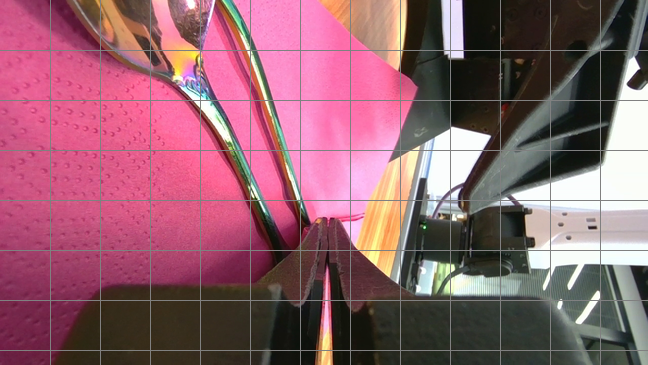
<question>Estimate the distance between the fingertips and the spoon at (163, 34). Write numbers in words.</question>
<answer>Ten centimetres</answer>
